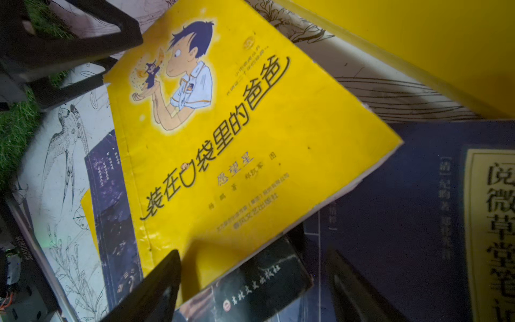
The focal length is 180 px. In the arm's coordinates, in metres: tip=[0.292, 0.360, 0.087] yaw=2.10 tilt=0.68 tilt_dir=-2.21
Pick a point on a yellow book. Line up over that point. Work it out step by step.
Yellow book: pixel (247, 140)
Going straight down, the gripper lands at: (250, 260)
Offset right in the picture ≈ -0.001 m
Offset up in the picture ≈ 0.060 m
Picture right, in the arm's axes = (cos(yaw), sin(yaw)) = (cos(2.10), sin(2.10)) = (-0.505, 0.863)
Picture up, in the arm's axes = (-sin(yaw), cos(yaw)) = (-0.863, -0.505)
Move = offset right * picture right + offset up * picture up = -0.001 * (-0.505, 0.863) + 0.060 * (-0.863, -0.505) = (-0.051, -0.031) m
Target = tip + move = (0.292, 0.360) + (-0.051, -0.031) = (0.241, 0.329) m
Distance to move = sqrt((-0.051)^2 + (-0.031)^2) = 0.060 m
Lined up already (within 0.02 m)? 0.060 >= 0.02, so no
